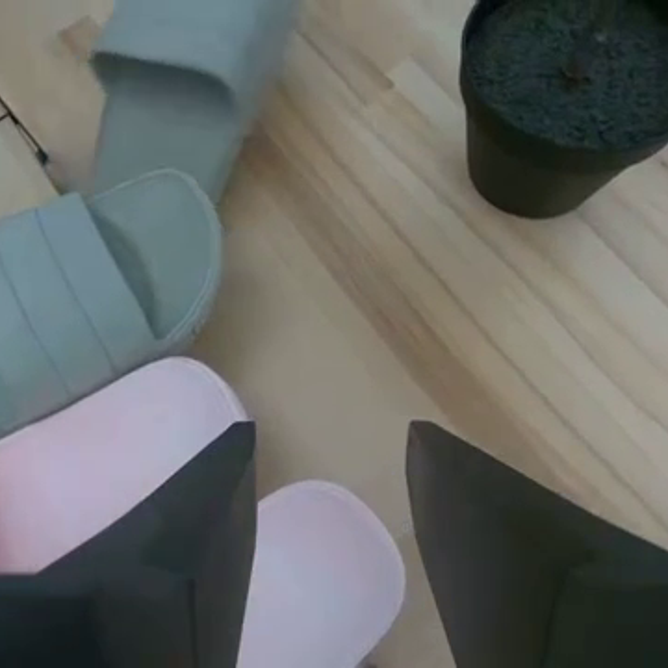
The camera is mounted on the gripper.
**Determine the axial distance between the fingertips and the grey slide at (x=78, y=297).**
About 18.4 cm, forward only.

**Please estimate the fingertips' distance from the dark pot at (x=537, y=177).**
It measures 26.3 cm.

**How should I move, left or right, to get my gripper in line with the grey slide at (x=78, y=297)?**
That's left.

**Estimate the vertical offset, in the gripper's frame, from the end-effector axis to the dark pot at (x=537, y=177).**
The up/down move of the end effector in its own frame that lines it up with the dark pot at (x=537, y=177) is 2.5 cm up.

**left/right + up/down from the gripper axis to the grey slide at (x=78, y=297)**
Go 11.0 cm to the left and 2.8 cm down.

